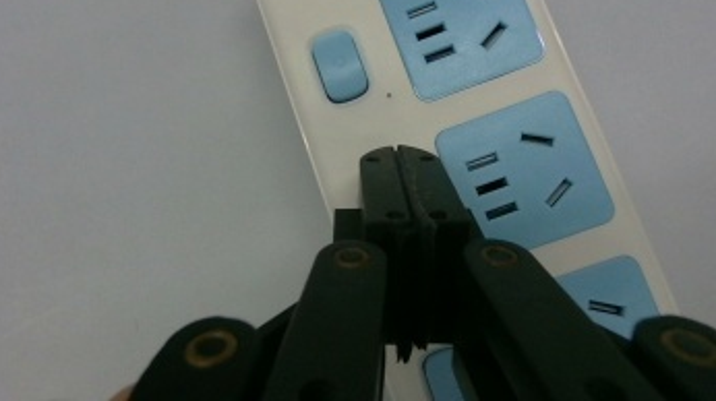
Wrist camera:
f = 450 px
### Checking: how far is the blue switch at (338,65) from my camera right now? No need to be exact.
5 in.

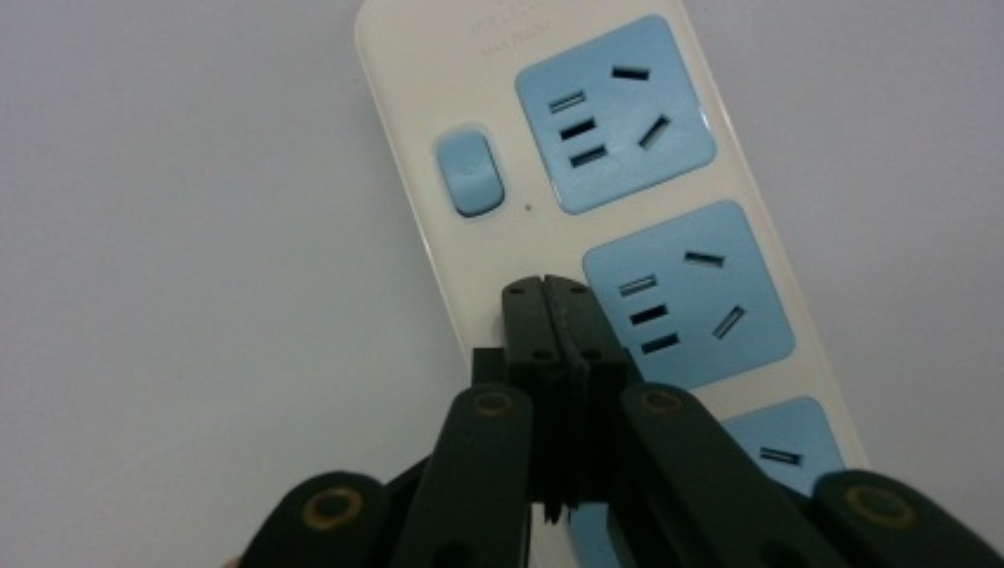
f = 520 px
### Checking: how far is the strip at (413,95) from my camera right now? No need to be exact.
5 in.

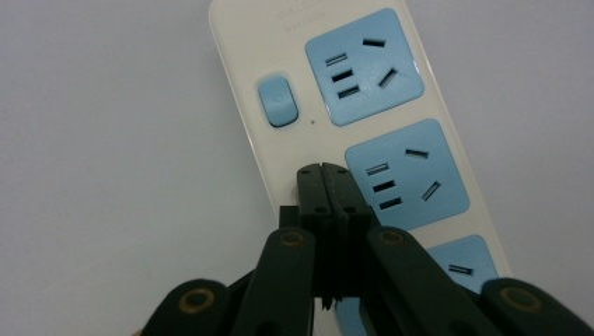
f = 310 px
### Checking: how far is the blue rocker switch at (278,102) from my camera right now? No need to be exact.
4 in.

